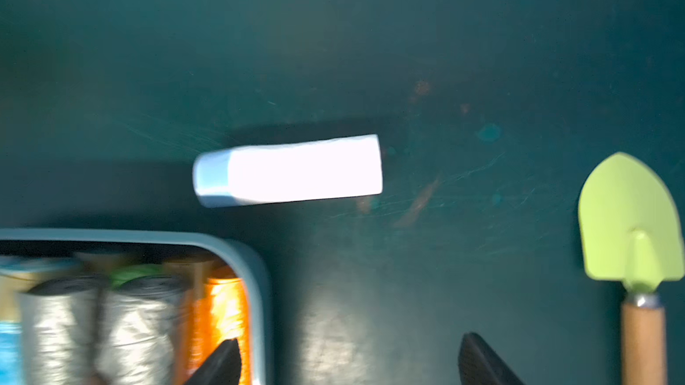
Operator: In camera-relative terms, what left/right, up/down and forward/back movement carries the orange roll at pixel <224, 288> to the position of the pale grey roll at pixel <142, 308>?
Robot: left 4.3 centimetres, down 0.4 centimetres, back 2.9 centimetres
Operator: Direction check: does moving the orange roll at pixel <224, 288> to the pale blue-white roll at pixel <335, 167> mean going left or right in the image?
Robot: right
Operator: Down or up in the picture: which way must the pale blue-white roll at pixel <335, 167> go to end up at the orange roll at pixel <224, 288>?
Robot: down
